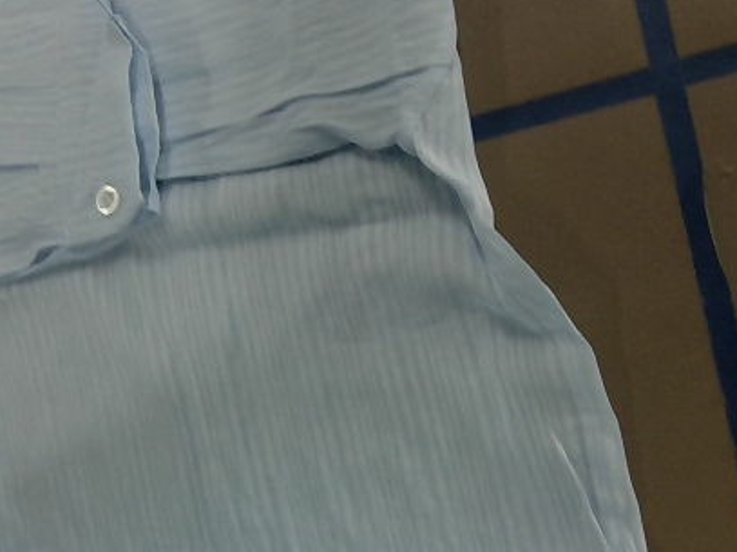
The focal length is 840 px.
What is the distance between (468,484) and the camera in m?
0.315

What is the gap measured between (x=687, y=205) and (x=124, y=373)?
0.772 feet

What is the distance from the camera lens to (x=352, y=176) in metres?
0.330

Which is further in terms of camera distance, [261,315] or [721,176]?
[261,315]

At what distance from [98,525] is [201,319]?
0.103 m

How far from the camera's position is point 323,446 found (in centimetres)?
33.2

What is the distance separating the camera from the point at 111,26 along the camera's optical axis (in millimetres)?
366

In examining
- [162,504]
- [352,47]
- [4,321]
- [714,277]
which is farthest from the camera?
[4,321]

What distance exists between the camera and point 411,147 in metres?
0.309

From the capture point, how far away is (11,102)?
0.380m

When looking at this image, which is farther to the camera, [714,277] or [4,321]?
[4,321]

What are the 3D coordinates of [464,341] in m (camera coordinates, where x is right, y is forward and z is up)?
(0.036, 0.317, -0.025)

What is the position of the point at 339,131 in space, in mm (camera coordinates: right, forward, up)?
(-11, 327, 56)

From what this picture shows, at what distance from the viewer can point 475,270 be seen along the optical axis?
31.5cm

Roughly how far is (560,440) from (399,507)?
67 mm

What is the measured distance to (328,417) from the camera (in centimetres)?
33.2

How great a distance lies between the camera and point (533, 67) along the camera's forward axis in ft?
1.029

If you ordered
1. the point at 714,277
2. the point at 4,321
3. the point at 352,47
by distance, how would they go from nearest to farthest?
the point at 714,277, the point at 352,47, the point at 4,321

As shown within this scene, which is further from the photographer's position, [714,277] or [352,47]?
[352,47]

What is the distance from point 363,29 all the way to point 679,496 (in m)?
0.207

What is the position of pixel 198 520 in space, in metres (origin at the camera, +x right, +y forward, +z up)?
(-0.071, 0.345, -0.102)

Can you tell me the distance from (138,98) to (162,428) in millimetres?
142

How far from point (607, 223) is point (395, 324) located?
0.286 feet
